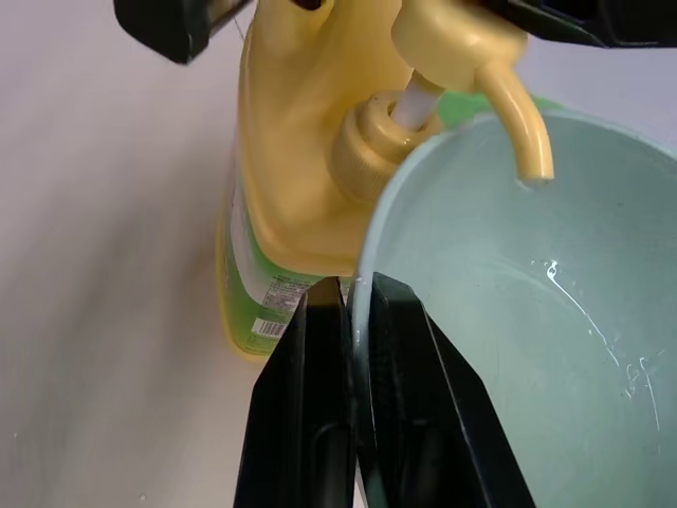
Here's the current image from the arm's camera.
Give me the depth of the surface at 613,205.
around 0.129 m
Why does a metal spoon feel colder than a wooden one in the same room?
Metal conducts heat away from your hand faster than wood does.
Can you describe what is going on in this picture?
Black gripper fingers are holding the rim of a pale blue-green bowl over a light surface. Beside it stands a yellow container with a pump top and a green label, and the pump's spout points over the bowl.
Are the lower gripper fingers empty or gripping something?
Gripping something
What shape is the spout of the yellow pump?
It is a curved tube that bends downward.
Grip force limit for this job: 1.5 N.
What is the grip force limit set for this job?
1.5 N
